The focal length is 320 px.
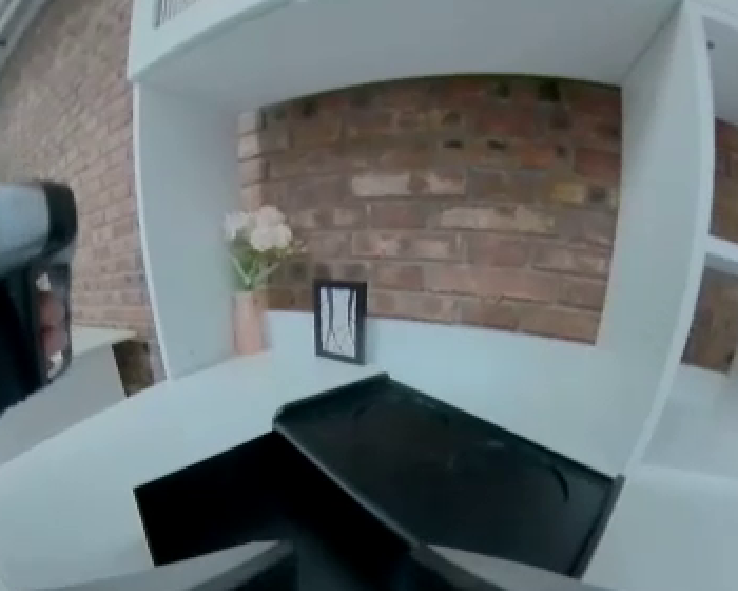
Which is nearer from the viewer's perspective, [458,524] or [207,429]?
[458,524]

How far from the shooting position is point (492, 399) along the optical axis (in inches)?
21.32

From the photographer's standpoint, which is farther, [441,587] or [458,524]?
[458,524]

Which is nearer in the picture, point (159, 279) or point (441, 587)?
point (441, 587)

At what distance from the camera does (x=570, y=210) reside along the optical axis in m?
0.553

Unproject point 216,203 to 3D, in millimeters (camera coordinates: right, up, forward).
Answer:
(-302, 196, 623)

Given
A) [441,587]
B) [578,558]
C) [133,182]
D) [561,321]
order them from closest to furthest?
[441,587], [578,558], [561,321], [133,182]

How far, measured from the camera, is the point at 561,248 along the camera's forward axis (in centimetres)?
56.7

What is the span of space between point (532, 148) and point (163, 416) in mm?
765

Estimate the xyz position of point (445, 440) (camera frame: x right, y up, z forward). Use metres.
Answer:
(0.064, -0.113, 0.234)

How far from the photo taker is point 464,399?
561 millimetres

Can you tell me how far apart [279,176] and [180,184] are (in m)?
0.244

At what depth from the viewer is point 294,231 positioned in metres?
0.747

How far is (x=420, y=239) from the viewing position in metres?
0.653

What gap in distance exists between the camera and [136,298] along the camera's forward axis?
100.8 centimetres

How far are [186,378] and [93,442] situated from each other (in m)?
0.219

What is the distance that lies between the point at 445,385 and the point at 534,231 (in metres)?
0.334

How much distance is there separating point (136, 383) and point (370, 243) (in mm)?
1105

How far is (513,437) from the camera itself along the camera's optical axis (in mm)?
234

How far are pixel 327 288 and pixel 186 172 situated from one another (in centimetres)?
34.5

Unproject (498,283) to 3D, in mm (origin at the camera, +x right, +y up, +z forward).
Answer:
(251, 29, 615)

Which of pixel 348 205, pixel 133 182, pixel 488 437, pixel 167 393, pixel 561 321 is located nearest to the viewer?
pixel 488 437

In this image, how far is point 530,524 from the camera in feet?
0.479
